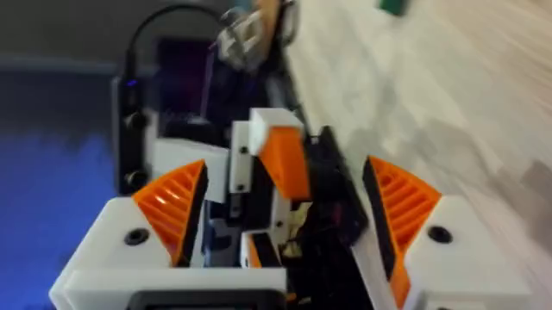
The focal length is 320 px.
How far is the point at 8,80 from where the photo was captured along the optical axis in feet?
8.113

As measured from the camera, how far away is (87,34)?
1.993m

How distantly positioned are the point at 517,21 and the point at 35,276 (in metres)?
2.740

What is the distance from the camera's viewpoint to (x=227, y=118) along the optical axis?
115.2 cm

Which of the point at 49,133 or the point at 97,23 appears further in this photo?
the point at 49,133

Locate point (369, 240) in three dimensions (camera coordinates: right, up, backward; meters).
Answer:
(0.122, -0.123, -0.428)

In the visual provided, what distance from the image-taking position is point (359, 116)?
457mm

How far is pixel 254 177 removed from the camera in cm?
31.2

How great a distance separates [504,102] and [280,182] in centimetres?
18.8

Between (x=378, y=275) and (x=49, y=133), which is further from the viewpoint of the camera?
(x=49, y=133)

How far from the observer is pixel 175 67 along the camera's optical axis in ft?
6.410

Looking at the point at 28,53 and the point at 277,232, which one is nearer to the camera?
the point at 277,232

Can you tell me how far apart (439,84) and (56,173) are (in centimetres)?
284.3

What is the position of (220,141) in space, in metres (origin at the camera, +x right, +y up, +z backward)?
(-0.073, 0.011, -0.385)

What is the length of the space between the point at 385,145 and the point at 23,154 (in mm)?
2920

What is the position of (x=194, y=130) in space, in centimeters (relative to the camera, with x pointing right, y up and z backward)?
(-10.3, 2.4, -38.0)

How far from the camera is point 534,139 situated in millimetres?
225

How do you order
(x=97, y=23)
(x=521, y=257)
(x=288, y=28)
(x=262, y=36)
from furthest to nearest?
1. (x=97, y=23)
2. (x=262, y=36)
3. (x=288, y=28)
4. (x=521, y=257)

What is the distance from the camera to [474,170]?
10.69 inches

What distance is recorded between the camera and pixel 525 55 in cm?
23.4

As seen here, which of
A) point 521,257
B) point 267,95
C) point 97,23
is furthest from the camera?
point 97,23

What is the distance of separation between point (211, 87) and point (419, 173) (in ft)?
2.928

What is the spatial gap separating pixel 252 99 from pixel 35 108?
8.293ft
